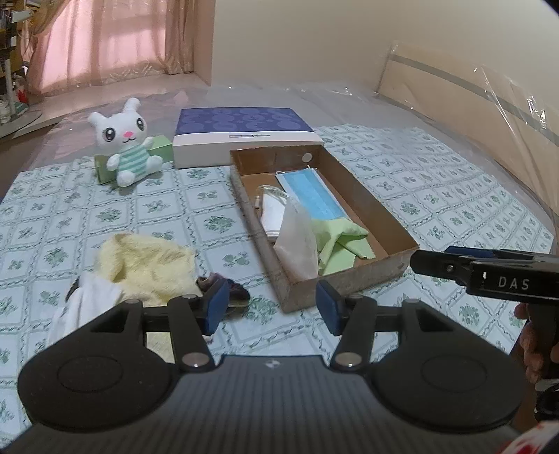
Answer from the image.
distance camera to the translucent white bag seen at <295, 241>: 13.6 in
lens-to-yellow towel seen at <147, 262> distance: 12.9 in
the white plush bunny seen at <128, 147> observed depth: 17.8 in
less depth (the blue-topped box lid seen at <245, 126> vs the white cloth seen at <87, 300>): the white cloth
